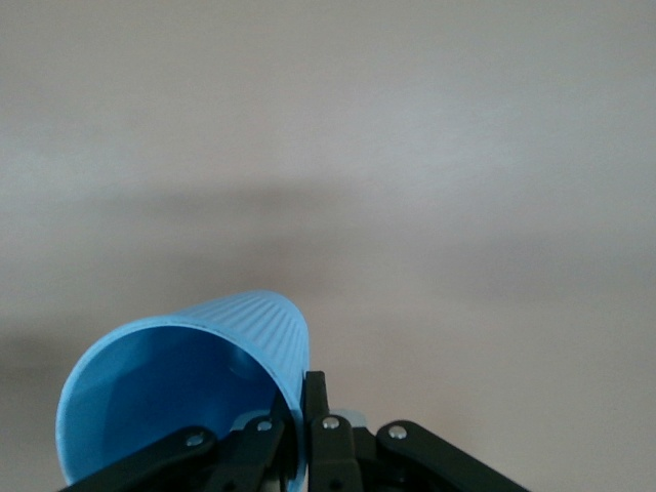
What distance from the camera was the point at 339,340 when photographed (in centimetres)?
45.1

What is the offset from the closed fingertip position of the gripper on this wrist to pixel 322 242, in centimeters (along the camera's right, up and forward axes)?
(0.2, 6.5, 26.6)

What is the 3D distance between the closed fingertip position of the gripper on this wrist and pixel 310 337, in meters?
0.291

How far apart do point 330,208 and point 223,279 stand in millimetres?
143

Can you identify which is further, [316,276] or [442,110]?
[316,276]

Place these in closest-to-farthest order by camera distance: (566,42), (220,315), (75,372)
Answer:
1. (75,372)
2. (220,315)
3. (566,42)

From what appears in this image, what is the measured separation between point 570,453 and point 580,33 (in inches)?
18.14

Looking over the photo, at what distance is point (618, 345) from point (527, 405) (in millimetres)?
120

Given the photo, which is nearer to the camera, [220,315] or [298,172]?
[220,315]

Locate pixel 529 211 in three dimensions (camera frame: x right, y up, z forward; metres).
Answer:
(0.209, 0.038, 0.414)

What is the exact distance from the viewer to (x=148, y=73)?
0.403 m

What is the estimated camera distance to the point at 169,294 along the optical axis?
1.471ft

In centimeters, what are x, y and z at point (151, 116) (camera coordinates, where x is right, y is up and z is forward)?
(-18.7, 13.7, 41.1)

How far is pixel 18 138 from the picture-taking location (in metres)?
0.422

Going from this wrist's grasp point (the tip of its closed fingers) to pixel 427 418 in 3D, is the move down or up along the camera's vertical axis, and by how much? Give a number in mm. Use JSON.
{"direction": "down", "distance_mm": 141}

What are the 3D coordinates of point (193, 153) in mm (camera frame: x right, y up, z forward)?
(-145, 100, 417)

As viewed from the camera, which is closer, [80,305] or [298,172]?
[298,172]

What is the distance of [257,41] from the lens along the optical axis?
393 mm

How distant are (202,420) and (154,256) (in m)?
0.292

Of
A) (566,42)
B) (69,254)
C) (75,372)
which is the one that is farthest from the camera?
(69,254)

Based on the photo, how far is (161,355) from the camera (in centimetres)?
17.9

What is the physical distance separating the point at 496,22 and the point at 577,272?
27.0cm

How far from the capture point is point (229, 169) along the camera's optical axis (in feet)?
1.374

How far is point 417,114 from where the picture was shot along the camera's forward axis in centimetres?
40.1

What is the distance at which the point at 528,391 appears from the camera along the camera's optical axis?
45.2 cm

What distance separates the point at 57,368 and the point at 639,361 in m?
0.675

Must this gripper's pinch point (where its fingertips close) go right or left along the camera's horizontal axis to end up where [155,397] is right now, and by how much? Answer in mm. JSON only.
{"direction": "left", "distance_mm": 67}
